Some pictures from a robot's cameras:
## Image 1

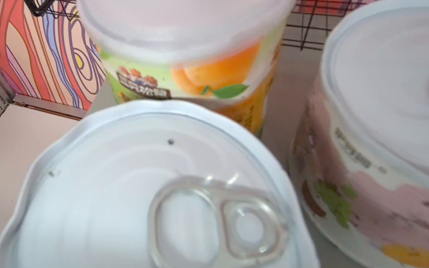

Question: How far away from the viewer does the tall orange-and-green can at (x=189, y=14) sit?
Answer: 83 millimetres

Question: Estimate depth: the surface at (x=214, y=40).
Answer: 83 millimetres

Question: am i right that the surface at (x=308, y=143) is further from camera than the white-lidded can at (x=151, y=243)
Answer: Yes

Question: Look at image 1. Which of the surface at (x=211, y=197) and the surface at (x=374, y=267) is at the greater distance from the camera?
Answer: The surface at (x=374, y=267)

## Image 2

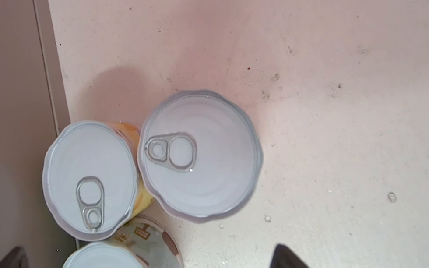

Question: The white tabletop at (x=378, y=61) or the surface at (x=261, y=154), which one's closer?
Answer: The surface at (x=261, y=154)

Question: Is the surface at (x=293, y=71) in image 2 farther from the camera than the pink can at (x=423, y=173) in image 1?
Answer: Yes

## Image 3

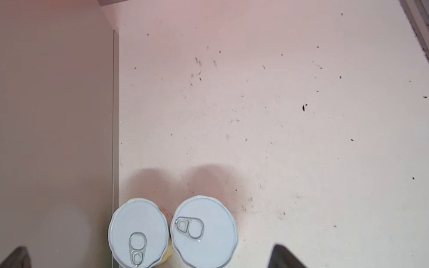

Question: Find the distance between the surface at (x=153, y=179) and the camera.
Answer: 434 millimetres

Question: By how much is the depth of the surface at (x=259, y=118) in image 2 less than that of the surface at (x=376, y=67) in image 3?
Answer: 230 millimetres

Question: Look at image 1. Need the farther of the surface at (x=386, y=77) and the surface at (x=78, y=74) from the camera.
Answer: The surface at (x=78, y=74)

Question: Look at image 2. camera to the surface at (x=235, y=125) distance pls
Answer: 180 millimetres

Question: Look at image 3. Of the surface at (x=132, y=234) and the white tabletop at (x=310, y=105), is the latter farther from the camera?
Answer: Yes

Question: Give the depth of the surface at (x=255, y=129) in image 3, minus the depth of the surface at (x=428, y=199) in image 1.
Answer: 359 millimetres

